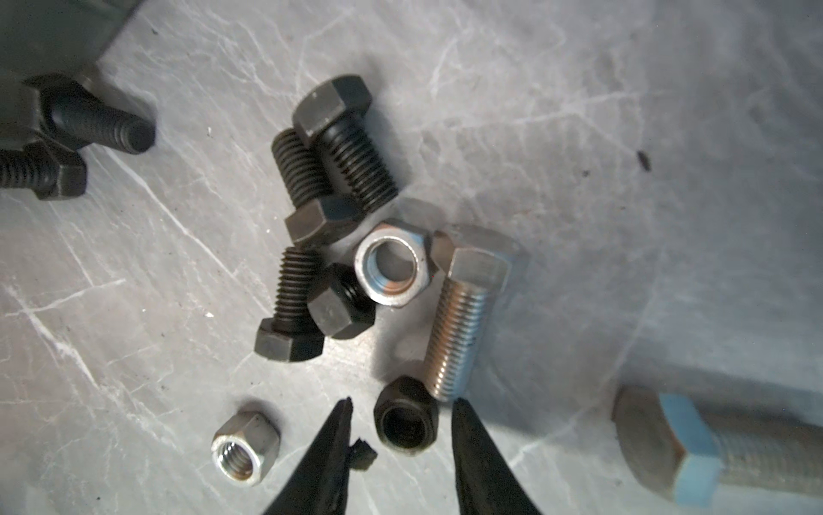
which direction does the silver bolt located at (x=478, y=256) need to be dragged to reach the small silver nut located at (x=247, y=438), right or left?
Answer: left
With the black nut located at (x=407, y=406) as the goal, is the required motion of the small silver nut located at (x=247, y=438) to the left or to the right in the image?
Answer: right
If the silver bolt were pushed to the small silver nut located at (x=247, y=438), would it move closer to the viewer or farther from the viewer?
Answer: farther
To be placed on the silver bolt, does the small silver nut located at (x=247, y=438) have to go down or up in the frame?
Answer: up
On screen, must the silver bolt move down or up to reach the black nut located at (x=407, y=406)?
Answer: down
